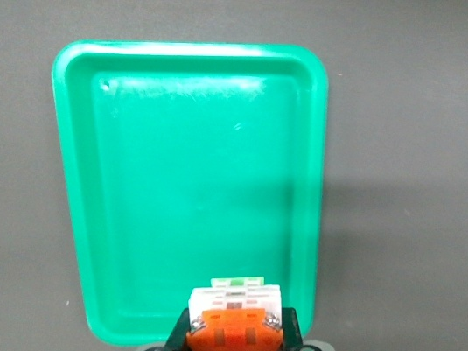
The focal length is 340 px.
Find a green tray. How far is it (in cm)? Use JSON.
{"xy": [192, 142], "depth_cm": 36.8}
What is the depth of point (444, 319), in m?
0.44
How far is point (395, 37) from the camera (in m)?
0.35
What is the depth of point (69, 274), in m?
0.41
